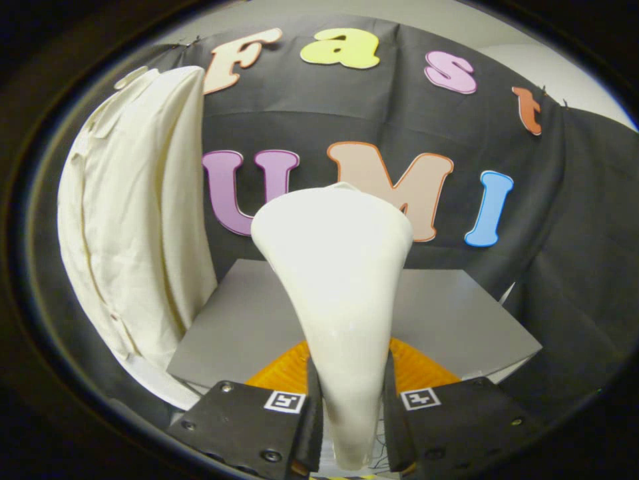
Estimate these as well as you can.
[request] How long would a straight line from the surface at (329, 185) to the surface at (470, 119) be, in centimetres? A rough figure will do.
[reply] 49 cm.
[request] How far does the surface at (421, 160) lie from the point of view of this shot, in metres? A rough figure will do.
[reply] 0.48 m.
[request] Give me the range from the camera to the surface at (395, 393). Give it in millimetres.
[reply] 67 mm.
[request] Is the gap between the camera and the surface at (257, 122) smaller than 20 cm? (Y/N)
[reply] N.
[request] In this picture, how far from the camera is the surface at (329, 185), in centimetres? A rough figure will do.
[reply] 53 cm.
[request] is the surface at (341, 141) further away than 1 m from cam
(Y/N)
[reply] N.
